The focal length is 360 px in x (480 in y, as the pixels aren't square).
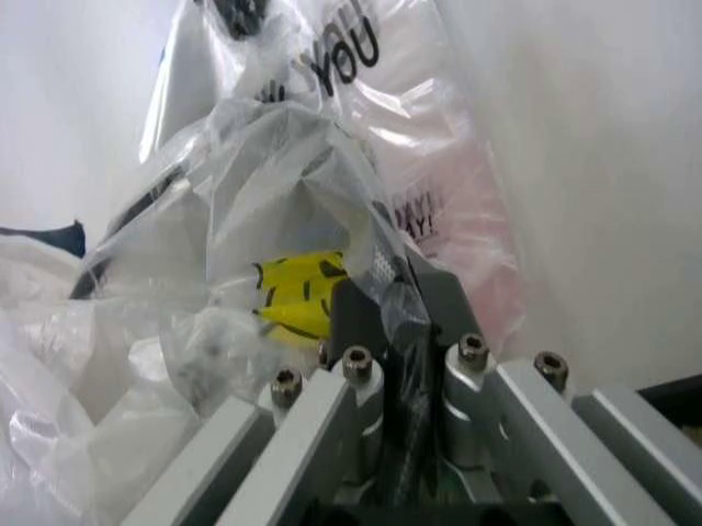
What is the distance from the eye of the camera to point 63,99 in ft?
1.58

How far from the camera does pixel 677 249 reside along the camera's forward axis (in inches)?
13.79

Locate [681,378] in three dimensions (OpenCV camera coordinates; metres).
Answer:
(0.370, 0.093, 0.392)

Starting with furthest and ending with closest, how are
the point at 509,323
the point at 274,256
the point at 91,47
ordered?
the point at 91,47, the point at 509,323, the point at 274,256

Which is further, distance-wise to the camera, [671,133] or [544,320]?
[544,320]

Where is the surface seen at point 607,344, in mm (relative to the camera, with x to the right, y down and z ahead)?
(293, 67, 401)

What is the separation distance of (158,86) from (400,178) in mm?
270

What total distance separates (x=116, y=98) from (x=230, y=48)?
0.21 metres

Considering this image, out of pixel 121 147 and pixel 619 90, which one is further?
pixel 121 147

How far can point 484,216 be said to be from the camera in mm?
308

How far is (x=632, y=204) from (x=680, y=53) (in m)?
0.10

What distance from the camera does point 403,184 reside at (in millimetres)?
349

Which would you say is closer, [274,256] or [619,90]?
[274,256]

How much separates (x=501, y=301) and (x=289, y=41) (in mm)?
271

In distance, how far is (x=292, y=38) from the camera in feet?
1.12

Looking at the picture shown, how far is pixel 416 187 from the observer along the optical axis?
342mm

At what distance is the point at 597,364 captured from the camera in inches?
16.17

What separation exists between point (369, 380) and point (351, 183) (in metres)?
0.06

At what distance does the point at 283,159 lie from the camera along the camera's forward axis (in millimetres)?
144

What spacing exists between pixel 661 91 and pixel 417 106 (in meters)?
0.22

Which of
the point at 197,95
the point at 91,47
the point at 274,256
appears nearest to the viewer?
the point at 274,256

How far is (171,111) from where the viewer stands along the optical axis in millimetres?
385

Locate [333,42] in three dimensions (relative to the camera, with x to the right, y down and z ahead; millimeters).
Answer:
(-14, -157, 330)
